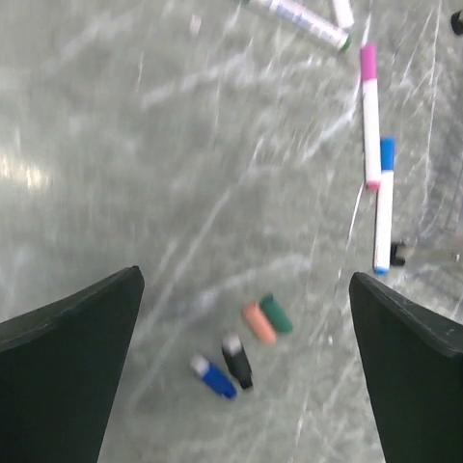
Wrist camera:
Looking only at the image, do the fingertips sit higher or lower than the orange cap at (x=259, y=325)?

higher

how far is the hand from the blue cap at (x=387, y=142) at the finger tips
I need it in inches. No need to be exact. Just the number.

9

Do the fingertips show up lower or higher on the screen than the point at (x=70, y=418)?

higher

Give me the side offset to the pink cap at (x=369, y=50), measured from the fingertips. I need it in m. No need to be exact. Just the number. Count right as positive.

0.10

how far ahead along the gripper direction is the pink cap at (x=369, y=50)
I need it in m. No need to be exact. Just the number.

0.24

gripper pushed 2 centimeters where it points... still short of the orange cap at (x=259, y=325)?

yes

